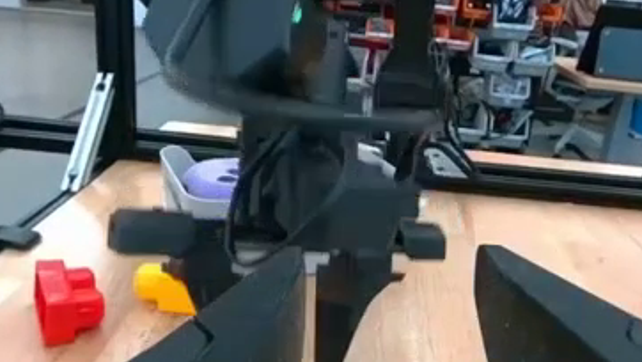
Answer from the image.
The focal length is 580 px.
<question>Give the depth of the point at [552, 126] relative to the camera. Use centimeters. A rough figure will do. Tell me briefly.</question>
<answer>Along the camera's viewing axis, the point at [552, 126] is 373cm out.</answer>
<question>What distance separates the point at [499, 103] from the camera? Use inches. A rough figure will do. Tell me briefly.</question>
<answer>From the viewpoint of this photo, the point at [499, 103] is 86in away.</answer>
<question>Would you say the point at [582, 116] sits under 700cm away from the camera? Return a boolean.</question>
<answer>true</answer>
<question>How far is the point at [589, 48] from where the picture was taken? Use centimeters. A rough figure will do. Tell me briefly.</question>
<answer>From the lens, the point at [589, 48] is about 214cm away.</answer>
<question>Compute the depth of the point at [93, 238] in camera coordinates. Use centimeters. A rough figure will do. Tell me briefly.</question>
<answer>In camera coordinates, the point at [93, 238] has a depth of 53cm.</answer>
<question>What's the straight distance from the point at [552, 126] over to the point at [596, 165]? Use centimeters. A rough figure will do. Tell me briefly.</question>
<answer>The direct distance between the point at [552, 126] and the point at [596, 165] works out to 316cm.</answer>
